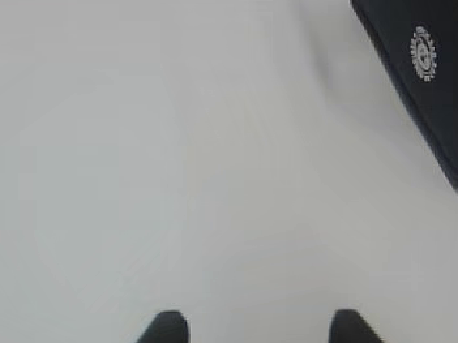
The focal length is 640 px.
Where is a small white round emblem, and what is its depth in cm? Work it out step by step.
Pixel: (424, 50)
Edge pixels: (420, 26), (426, 82)
Size in the image = √((426 − 420)² + (82 − 26)²) = 56 px
Actual size ≈ 3.6 cm
Depth = focal length × actual size ÷ size in the image = 640 × 3.6 ÷ 56 = 41.1 cm
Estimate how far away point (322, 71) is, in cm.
49.4
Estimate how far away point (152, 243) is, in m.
0.403
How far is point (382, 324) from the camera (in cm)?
36.8
